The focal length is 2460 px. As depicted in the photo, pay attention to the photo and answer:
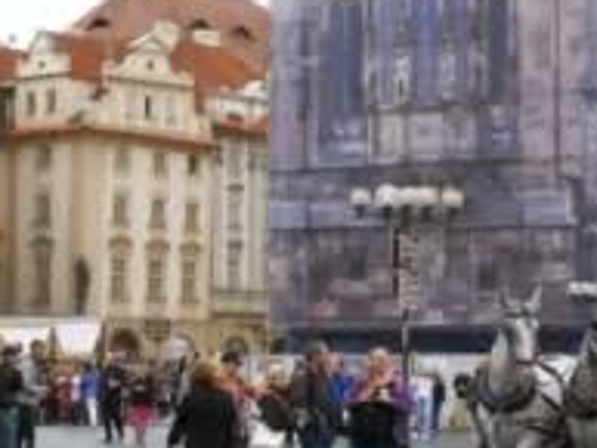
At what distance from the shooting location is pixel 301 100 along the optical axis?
59494mm

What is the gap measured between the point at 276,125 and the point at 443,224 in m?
5.32

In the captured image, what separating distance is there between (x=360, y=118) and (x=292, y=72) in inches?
86.3

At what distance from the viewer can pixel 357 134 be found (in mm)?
58664

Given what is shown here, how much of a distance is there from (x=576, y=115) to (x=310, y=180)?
6.98 m

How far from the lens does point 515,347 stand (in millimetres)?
21089

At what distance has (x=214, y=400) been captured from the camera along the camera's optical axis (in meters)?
21.1

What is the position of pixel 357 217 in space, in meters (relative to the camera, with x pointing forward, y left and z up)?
(58.64, -1.39, 0.14)

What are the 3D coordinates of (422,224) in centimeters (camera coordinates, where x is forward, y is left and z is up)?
(5674, -284, 0)

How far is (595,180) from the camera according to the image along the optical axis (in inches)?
2199

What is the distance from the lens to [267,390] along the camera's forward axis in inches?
981

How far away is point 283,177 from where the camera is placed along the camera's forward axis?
59.8m

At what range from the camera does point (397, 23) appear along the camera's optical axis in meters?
58.2

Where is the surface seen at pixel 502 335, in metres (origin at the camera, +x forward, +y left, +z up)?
(21.20, -1.75, -0.96)

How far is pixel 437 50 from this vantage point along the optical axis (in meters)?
57.7
